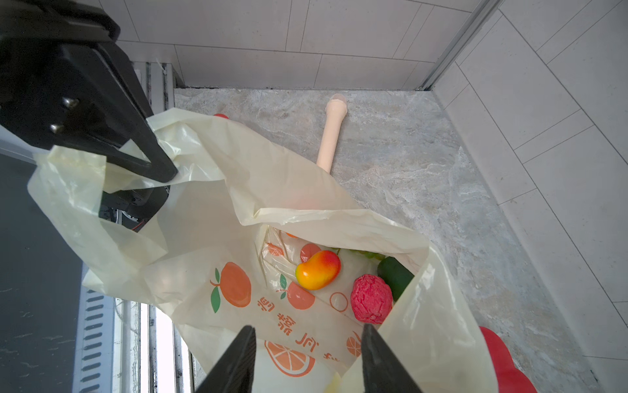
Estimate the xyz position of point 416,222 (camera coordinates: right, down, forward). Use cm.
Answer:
(23.9, 3.3, 47.4)

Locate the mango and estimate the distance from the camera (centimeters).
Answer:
(318,270), 34.4 centimeters

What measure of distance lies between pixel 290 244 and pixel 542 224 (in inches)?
22.08

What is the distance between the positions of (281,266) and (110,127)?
283 mm

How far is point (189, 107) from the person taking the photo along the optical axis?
0.460 meters

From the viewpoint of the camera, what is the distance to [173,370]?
0.968 ft

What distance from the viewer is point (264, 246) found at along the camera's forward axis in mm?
377

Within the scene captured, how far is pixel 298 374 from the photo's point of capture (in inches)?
8.82

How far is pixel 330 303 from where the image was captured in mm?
371

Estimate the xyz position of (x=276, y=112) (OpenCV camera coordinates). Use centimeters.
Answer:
(-6.6, -20.0, 50.6)

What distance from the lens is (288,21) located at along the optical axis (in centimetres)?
47.5

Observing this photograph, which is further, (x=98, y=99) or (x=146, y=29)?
(x=146, y=29)

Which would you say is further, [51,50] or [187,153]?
[187,153]

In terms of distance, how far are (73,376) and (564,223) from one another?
858 millimetres

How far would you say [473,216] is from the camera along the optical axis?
51.5 cm

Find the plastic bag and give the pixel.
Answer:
(203, 211)

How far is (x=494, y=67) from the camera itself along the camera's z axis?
1.727 feet

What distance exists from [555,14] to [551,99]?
14.4 cm

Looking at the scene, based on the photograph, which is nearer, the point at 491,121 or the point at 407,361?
the point at 407,361
